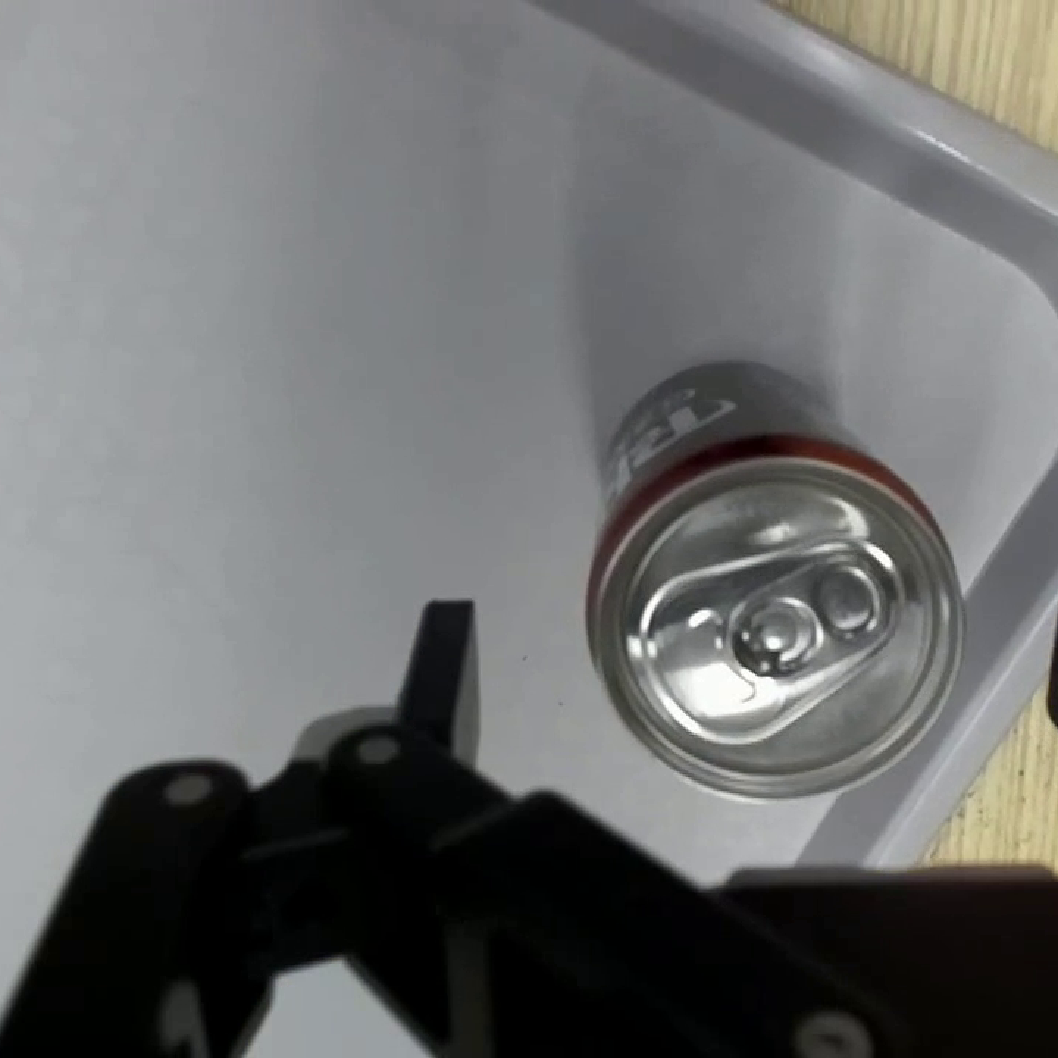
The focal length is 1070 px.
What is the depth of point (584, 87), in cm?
23.8
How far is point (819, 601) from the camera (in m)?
0.15
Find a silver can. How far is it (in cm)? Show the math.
Pixel: (772, 582)
Edges: (627, 722), (881, 465)
Span in the image = √((881 − 627)² + (722 − 465)²) = 361 px
Physical span ≈ 5.4 cm
Distance from the camera = focal length × physical span / span in the image = 1070 × 5.4 / 361 = 16.0 cm
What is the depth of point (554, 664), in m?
0.27
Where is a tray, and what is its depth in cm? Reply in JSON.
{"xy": [243, 281], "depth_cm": 25.4}
